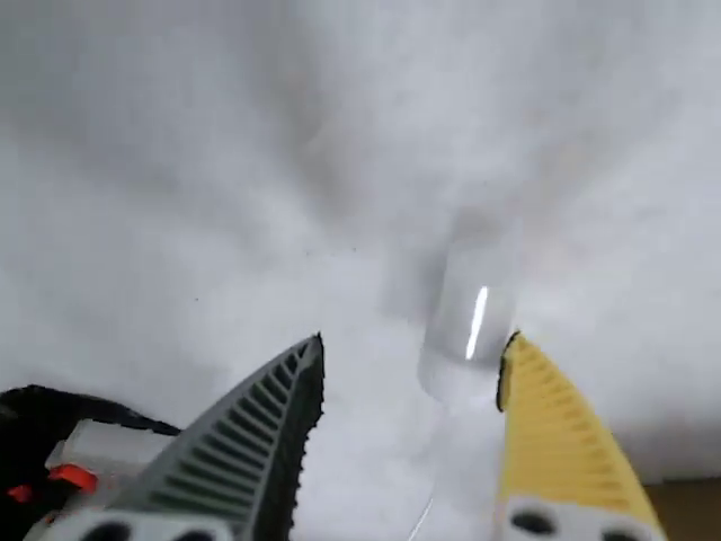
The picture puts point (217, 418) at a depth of 3.8 in.
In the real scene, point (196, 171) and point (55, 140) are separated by 1.4 in, point to point.
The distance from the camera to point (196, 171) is 4.7 in.
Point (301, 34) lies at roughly 3.7 in from the camera.
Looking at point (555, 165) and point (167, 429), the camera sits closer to point (555, 165).
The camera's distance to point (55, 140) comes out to 4.8 in.
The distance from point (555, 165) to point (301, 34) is 2.2 in.
